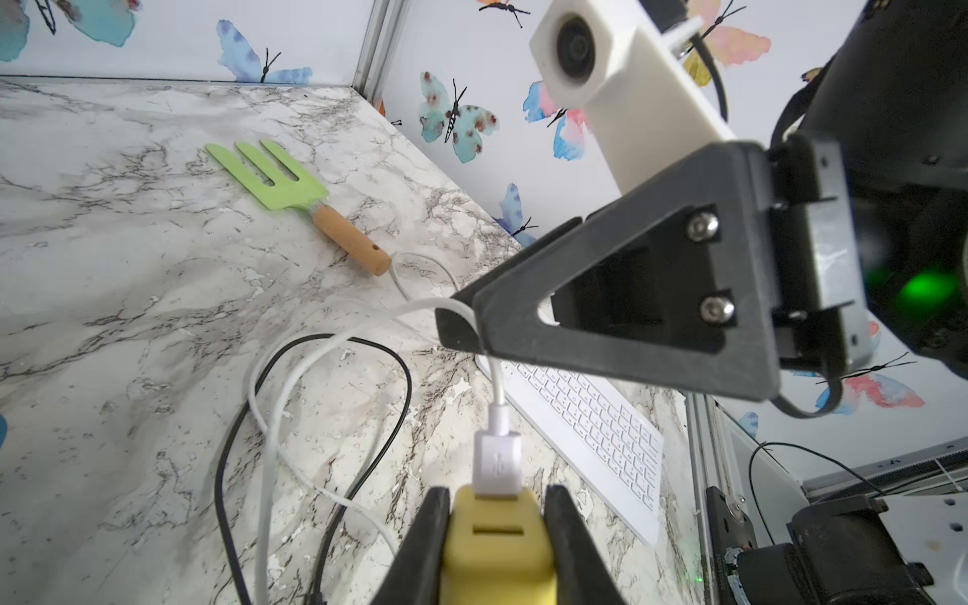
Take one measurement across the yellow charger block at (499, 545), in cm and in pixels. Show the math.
Real size ~ 2.3 cm
Endpoints: (444, 545), (550, 545)
Size in the image = 550 - 444 = 106 px
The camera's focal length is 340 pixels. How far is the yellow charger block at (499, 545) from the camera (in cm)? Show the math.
Distance = focal length * real size / size in the image = 340 * 2.3 / 106 = 7.4 cm
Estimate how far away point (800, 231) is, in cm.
8.4
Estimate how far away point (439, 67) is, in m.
0.551
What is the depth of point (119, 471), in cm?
16.9
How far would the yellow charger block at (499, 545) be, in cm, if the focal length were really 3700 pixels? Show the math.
Distance = focal length * real size / size in the image = 3700 * 2.3 / 106 = 80.3 cm
